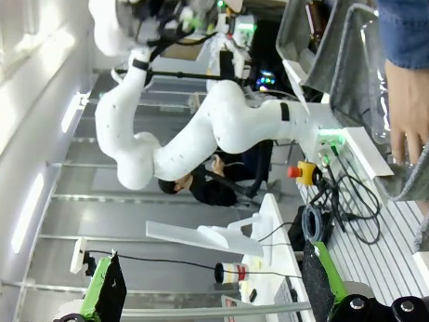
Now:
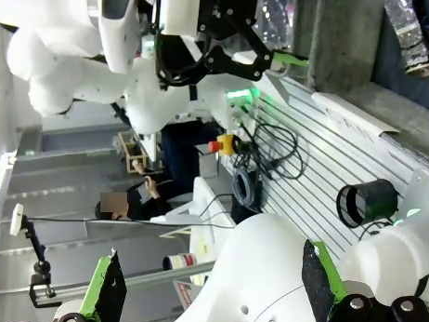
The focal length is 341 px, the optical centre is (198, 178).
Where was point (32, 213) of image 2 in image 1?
[94, 160]
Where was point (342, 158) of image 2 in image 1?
hidden
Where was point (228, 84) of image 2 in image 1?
[323, 119]
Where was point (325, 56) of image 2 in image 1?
out of view
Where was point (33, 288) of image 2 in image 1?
hidden
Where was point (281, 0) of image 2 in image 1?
hidden
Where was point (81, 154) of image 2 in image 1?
[154, 106]
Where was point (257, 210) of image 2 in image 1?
hidden
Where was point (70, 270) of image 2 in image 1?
[122, 226]
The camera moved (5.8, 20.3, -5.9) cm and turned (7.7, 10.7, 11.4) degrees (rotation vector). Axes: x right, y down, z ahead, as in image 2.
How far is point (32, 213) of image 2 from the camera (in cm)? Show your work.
Same point in image 1: (94, 160)
Lens distortion: too large to triangulate
Estimated depth ≈ 369.7 cm
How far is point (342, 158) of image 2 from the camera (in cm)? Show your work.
Same point in image 1: hidden, so can't triangulate
Estimated depth ≈ 72.7 cm
